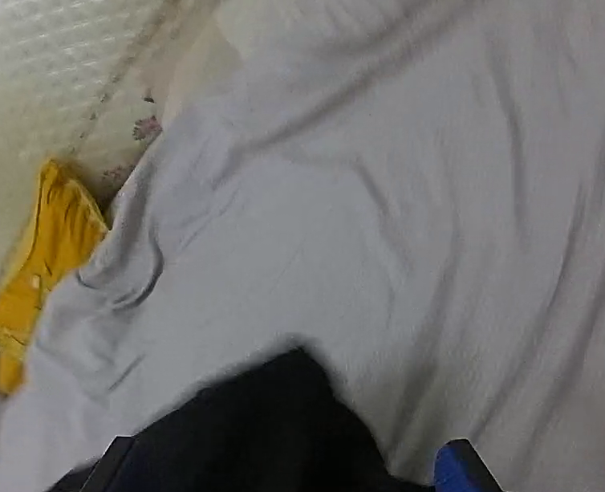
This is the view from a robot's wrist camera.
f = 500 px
In this photo, does pixel (22, 264) lie less than 70 cm from the point the shot was taken from? nope
What distance separates pixel (455, 311) from pixel (532, 62)? around 19.2 cm
Is pixel (424, 323) in front of pixel (296, 115), as seen from the camera? yep
Could you tell me how far apart pixel (296, 115) and pixel (434, 278) really are? around 24.7 cm
Could you estimate how far pixel (264, 34) is from the camera? around 62.1 cm
Using depth, how far is pixel (22, 264) from pixel (424, 323)? around 112.4 cm
